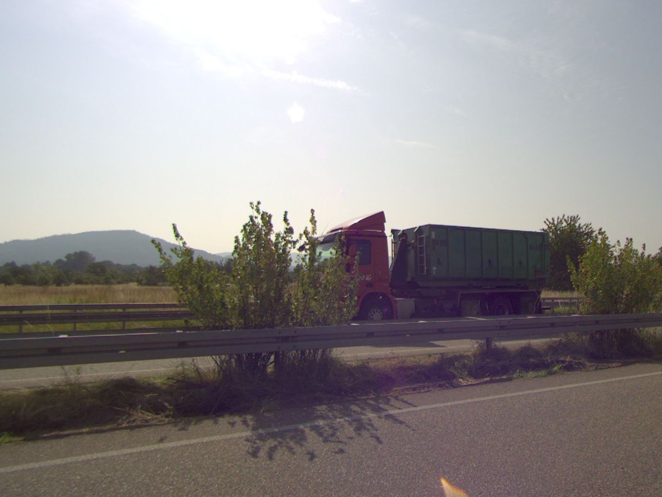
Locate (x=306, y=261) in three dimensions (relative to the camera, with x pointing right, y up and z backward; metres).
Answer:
(-0.34, -0.18, -7.15)

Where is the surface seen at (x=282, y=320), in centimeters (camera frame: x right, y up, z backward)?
(-68, -98, -715)

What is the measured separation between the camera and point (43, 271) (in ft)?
149

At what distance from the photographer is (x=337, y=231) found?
282 inches

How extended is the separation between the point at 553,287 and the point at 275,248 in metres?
14.7

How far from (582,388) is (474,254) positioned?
1098 cm

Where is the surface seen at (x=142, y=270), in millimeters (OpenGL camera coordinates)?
(-21720, -2540, -60172)

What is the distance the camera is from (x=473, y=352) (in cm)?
867

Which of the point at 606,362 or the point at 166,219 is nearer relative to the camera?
the point at 166,219

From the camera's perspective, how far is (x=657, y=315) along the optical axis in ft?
35.1

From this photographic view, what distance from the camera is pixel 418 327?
7.85 metres

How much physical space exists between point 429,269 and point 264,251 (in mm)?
10767

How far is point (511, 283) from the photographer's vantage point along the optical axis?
1825cm

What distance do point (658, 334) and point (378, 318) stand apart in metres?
7.21

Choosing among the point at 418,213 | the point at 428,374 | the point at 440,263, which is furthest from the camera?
the point at 440,263

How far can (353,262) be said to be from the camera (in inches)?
302

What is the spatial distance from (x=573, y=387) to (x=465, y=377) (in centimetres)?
169

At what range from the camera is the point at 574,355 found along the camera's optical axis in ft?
29.8

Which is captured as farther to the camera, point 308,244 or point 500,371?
point 500,371

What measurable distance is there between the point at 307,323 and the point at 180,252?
1.92 meters

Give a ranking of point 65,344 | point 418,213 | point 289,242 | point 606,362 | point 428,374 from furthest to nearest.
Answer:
point 418,213
point 606,362
point 428,374
point 289,242
point 65,344

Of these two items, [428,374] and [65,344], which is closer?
[65,344]

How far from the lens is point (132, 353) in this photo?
6.06 m
